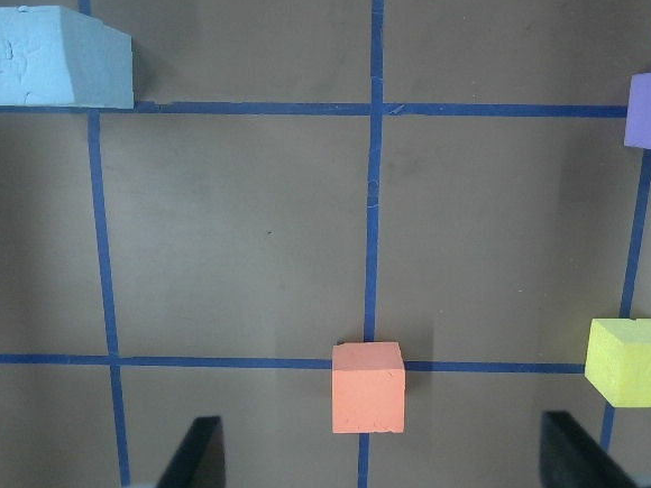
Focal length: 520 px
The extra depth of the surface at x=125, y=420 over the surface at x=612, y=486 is 42 centimetres.
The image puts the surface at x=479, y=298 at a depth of 48 centimetres.
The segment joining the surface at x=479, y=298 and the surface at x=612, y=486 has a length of 38 centimetres.
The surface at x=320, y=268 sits 48 centimetres from the camera.
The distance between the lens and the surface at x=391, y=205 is 46 centimetres.
